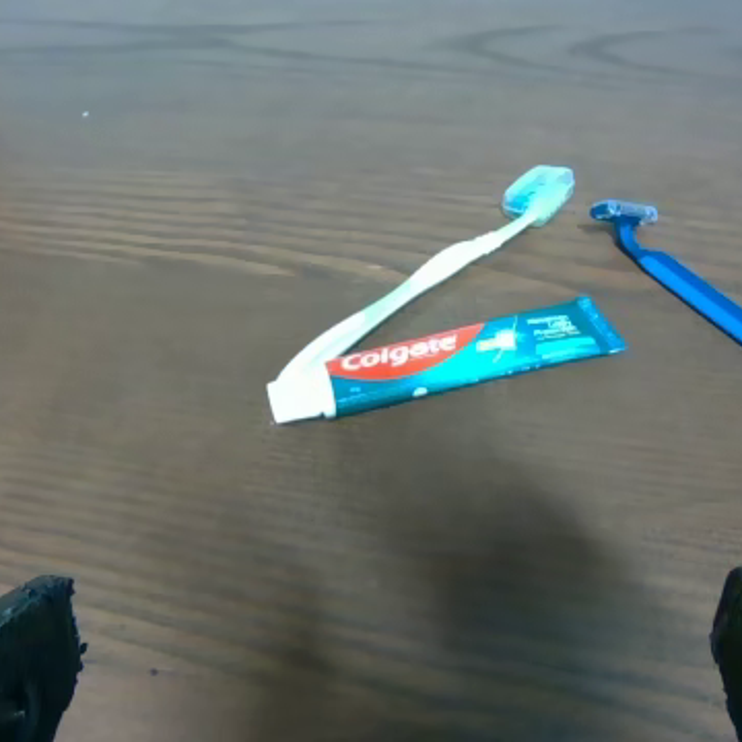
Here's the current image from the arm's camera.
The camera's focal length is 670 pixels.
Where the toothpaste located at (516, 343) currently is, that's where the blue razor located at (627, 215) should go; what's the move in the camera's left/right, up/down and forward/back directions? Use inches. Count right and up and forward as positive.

[-2.6, -2.5, -2.1]

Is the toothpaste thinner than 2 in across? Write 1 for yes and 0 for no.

1

